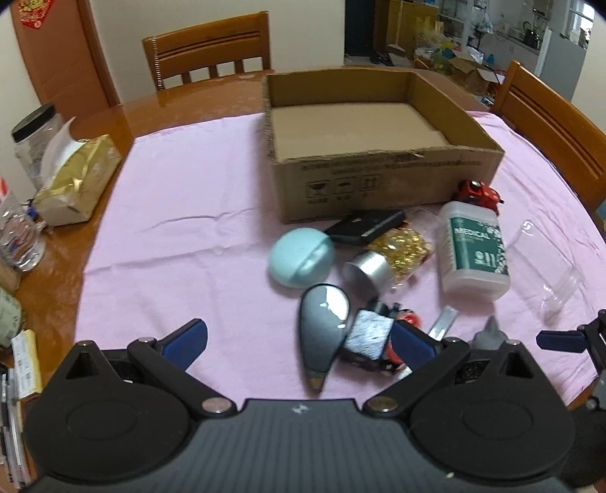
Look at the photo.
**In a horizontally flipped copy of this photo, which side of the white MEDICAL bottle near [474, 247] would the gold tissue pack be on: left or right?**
right

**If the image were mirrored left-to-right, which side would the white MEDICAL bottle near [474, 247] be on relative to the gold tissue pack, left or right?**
left

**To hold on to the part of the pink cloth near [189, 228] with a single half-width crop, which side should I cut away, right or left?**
right

